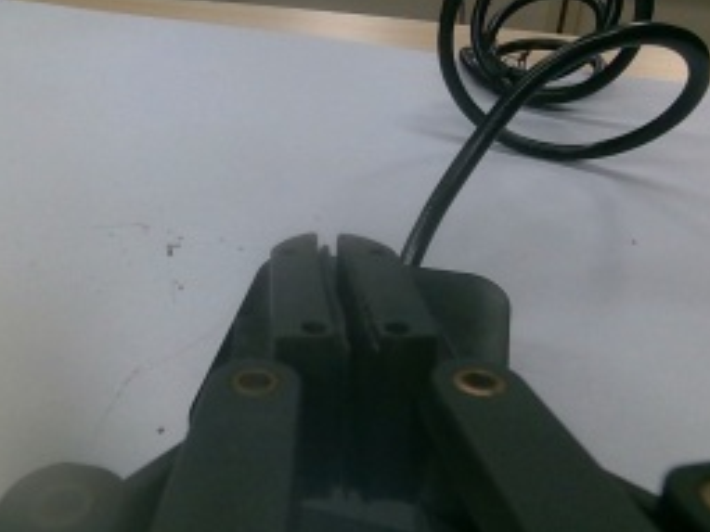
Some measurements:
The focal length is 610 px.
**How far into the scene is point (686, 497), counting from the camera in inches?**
approx. 2.4 inches

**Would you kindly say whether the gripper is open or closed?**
Closed, or very nearly so

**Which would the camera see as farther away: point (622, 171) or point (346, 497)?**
point (622, 171)

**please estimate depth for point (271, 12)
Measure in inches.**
approx. 18.7 inches

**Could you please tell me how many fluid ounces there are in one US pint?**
There are 16 US fluid ounces in one US pint.

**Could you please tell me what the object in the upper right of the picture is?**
A black coiled cable

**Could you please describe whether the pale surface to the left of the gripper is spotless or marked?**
It is marked with a few small dark specks and faint smudges.

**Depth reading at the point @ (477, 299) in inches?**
approx. 4.9 inches

